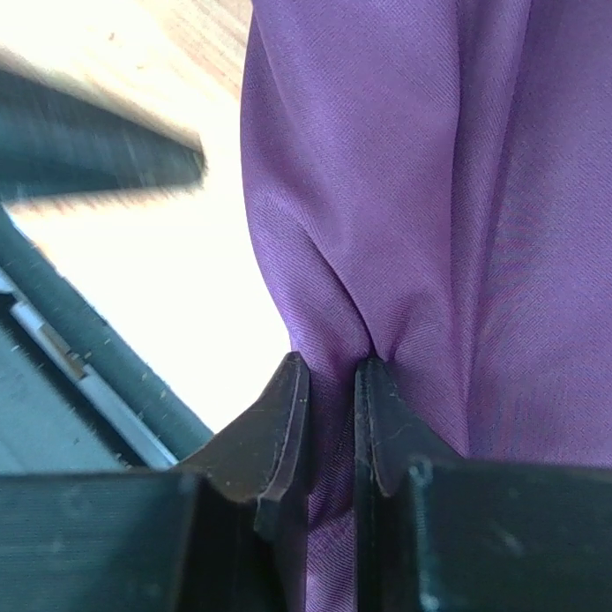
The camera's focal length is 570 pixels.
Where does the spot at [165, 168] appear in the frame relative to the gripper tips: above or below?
Above.

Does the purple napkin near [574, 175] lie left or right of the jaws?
Right.

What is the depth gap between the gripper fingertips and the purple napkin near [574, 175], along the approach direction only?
Approximately 0.9 in.

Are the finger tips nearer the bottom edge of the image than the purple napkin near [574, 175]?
Yes.

